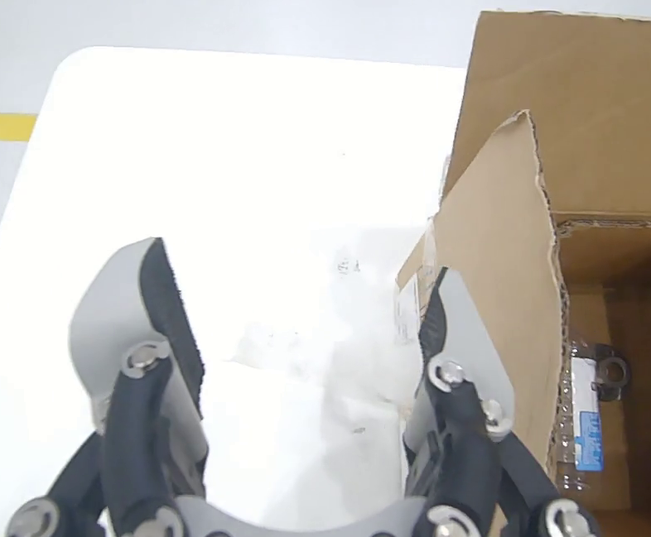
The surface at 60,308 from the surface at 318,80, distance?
0.41 m
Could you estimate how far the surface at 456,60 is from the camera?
1.28 m
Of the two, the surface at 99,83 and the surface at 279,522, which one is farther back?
the surface at 99,83
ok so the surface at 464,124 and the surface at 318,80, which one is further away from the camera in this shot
the surface at 318,80
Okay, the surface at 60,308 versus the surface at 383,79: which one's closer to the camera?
the surface at 60,308
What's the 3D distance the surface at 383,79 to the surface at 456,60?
0.95 m
